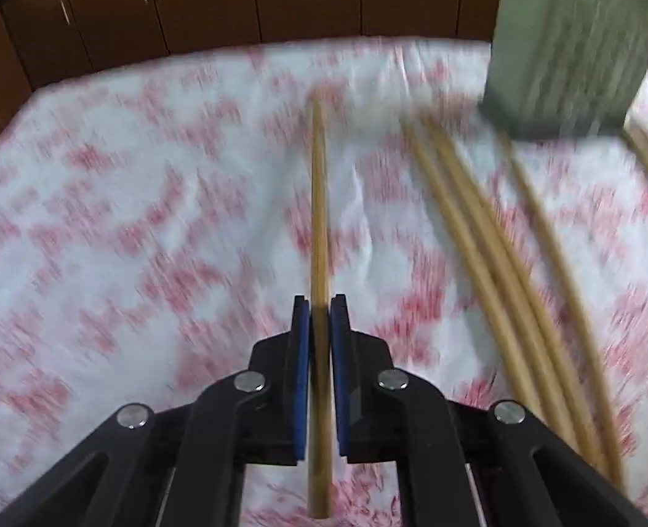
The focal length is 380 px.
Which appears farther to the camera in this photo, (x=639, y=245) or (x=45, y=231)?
(x=45, y=231)

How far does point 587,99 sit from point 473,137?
0.308 feet

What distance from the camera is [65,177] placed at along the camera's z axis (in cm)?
22.5

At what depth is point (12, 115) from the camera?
3.749 ft

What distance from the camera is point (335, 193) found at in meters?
0.204

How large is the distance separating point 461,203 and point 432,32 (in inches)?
53.41

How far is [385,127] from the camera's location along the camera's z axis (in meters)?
0.237

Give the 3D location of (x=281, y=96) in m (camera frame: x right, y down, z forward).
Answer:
(-0.032, -0.125, 0.265)

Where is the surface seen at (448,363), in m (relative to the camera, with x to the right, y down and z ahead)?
(0.051, 0.042, 0.148)

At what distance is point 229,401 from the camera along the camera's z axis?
6.9 cm

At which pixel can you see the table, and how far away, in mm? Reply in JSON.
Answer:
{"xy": [106, 214], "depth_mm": 202}

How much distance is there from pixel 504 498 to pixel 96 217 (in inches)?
9.31

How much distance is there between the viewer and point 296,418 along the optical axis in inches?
2.71

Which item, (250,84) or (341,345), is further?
(250,84)

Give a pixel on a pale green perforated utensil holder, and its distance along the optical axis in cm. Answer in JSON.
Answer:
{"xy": [577, 39], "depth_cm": 15.8}

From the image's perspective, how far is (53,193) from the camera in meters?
0.216

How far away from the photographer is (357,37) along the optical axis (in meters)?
1.227

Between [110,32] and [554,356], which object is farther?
[110,32]

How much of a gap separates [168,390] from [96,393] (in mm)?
37
